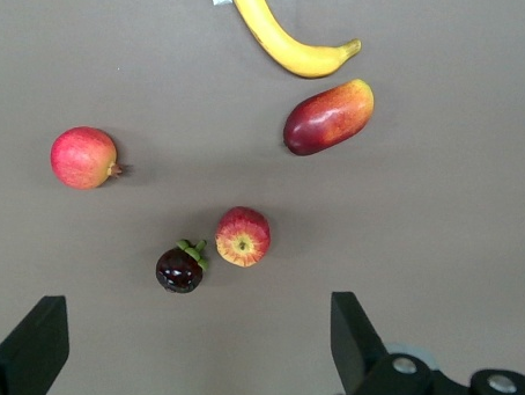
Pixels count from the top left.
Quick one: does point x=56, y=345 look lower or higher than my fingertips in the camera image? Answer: lower
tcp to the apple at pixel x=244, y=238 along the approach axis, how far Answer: 37.4 centimetres
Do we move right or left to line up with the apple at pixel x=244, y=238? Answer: right
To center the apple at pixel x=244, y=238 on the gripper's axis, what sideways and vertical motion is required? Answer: right: 2.7 centimetres and down: 9.6 centimetres
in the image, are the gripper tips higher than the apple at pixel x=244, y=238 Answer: no
